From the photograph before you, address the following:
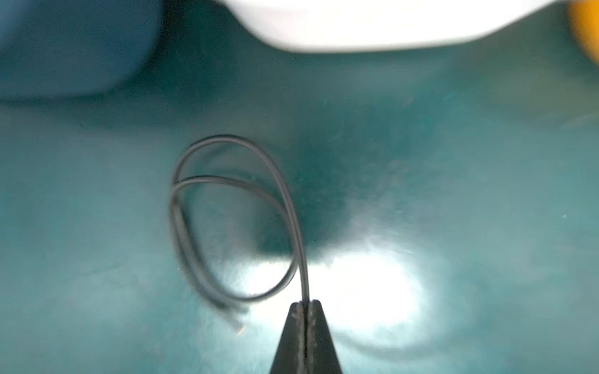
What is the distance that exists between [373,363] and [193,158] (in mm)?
149

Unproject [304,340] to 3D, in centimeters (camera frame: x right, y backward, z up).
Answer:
(0.2, -8.0, -4.8)

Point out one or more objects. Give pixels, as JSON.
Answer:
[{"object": "thin black cable", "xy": [223, 214]}]

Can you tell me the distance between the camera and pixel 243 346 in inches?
5.52

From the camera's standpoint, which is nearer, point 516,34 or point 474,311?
point 516,34

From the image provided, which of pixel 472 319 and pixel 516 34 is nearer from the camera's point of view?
pixel 516 34

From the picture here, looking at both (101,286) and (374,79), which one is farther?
(101,286)

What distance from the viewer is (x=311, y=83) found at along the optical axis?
11.9 centimetres

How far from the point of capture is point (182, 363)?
143 mm

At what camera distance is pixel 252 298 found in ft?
0.445

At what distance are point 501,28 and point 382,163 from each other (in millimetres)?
81

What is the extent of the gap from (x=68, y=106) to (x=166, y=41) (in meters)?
0.062

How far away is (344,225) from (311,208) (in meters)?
0.020

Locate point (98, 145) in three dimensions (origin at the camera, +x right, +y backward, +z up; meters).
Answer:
(-0.107, -0.126, 0.021)

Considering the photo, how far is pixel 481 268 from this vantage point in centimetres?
13.0

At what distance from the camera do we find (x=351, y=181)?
0.410 ft

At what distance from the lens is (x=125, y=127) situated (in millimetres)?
124

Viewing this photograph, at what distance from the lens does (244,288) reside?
0.443ft
